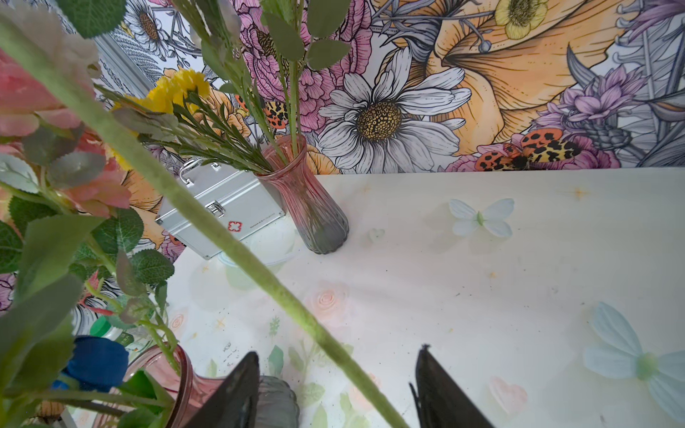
how far away is the surface at (x=248, y=217) from the camera in this shot
(A) 0.32 m
(B) 0.63 m
Answer:
(B) 0.63 m
how far away is the surface at (x=319, y=272) from the camera in this shot
(A) 0.34 m
(B) 0.49 m
Answer:
(B) 0.49 m
how far away is the surface at (x=483, y=15) from the camera in this shot
(A) 0.69 m
(B) 1.44 m
(C) 0.33 m
Answer:
(C) 0.33 m
how far away is the surface at (x=306, y=179) from the camera in this shot
(A) 0.41 m
(B) 0.19 m
Answer:
(A) 0.41 m
how far away is the surface at (x=501, y=276) from the camera in this shot
(A) 0.53 m
(B) 0.17 m
(C) 0.36 m
(D) 0.24 m
Answer:
(C) 0.36 m
